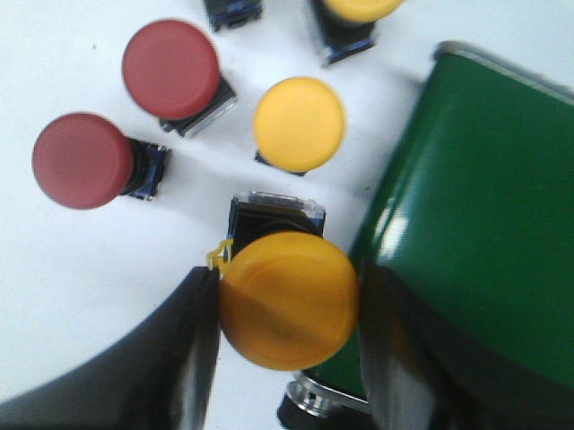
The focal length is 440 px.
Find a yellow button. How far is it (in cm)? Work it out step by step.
Location: (290, 288)
Edge pixels: (220, 301), (358, 301)
Span in the image = 358 − 220 = 138 px
Actual span ≈ 3.8 cm
Depth = focal length × actual span ÷ span in the image = 440 × 3.8 ÷ 138 = 12.1 cm
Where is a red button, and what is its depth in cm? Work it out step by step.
Location: (170, 67)
Edge pixels: (137, 103), (204, 36)
Span in the image = √((204 − 137)² + (103 − 36)²) = 95 px
Actual span ≈ 3.7 cm
Depth = focal length × actual span ÷ span in the image = 440 × 3.7 ÷ 95 = 17.1 cm
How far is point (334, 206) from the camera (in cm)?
25.2
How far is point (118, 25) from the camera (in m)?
0.24
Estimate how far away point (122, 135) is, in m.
0.18
